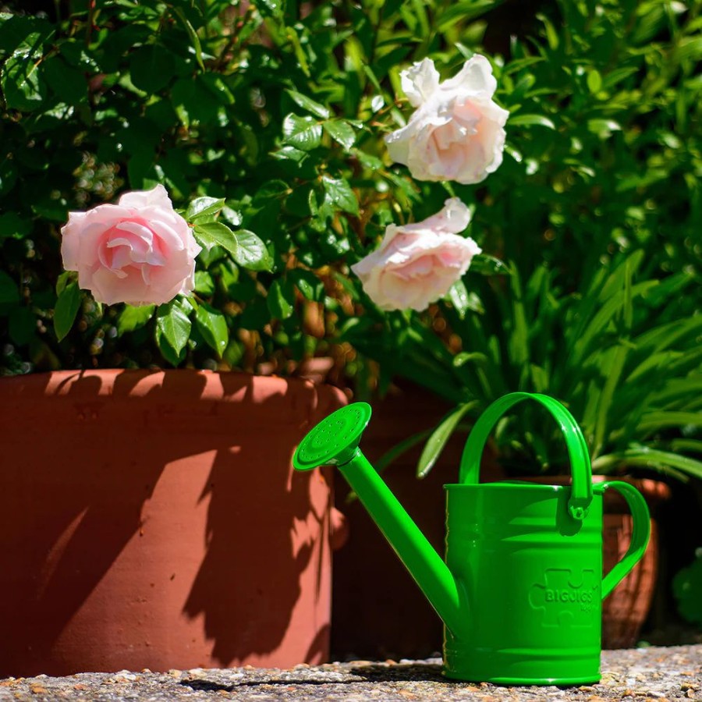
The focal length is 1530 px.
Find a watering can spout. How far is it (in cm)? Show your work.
Pixel: (384, 510)
Edges: (324, 421), (466, 634)
Apparent size = sqrt((466 - 324)^2 + (634 - 421)^2) = 256 px
Physical size: about 18.0 cm
Depth = focal length * physical size / apparent size = 1530 * 18.0 / 256 = 107.6 cm
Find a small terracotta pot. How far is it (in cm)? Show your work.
Pixel: (643, 573)
Edges: (622, 647), (636, 480)
Apparent size = sqrt((636 - 622)^2 + (647 - 480)^2) = 168 px
Physical size: about 14.4 cm
Depth = focal length * physical size / apparent size = 1530 * 14.4 / 168 = 131.1 cm
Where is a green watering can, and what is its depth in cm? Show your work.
Pixel: (499, 551)
Edges: (331, 414), (599, 636)
Apparent size = sqrt((599 - 331)^2 + (636 - 414)^2) = 348 px
Physical size: about 24.5 cm
Depth = focal length * physical size / apparent size = 1530 * 24.5 / 348 = 107.7 cm
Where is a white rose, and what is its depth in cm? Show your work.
Pixel: (418, 260)
Edges: (368, 296), (469, 219)
Apparent size = sqrt((469 - 368)^2 + (296 - 219)^2) = 127 px
Physical size: about 9.8 cm
Depth = focal length * physical size / apparent size = 1530 * 9.8 / 127 = 118.1 cm
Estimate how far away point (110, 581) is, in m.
1.104
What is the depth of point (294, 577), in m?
1.171
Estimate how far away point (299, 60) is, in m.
1.252
